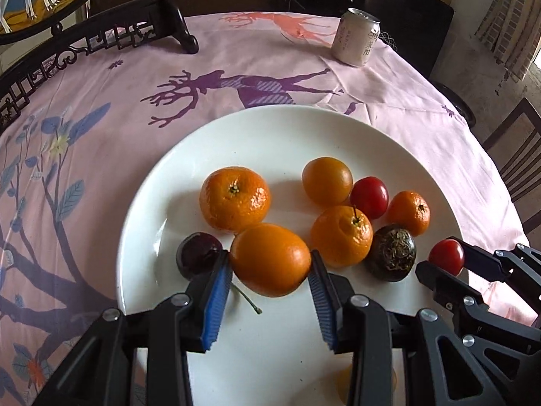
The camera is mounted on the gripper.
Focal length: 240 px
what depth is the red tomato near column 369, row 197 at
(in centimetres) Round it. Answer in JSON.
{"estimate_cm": 16}
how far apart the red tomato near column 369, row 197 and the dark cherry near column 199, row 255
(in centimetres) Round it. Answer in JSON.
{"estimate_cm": 12}
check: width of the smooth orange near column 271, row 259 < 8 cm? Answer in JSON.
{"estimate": true}
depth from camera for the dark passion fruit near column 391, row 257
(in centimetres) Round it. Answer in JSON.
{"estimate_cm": 14}
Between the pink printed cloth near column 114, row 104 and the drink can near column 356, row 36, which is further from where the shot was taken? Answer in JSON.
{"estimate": "drink can"}
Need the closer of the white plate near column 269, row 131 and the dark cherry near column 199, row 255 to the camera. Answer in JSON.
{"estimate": "dark cherry"}
